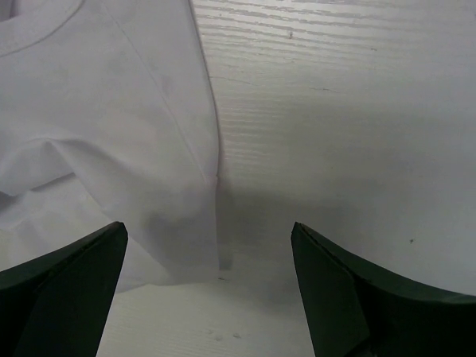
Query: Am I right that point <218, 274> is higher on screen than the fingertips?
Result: No.
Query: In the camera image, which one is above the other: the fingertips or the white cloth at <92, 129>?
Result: The white cloth at <92, 129>.
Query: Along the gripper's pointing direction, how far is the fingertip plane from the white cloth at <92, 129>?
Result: 3.0 inches.
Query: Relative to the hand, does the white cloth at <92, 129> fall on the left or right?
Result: Left.
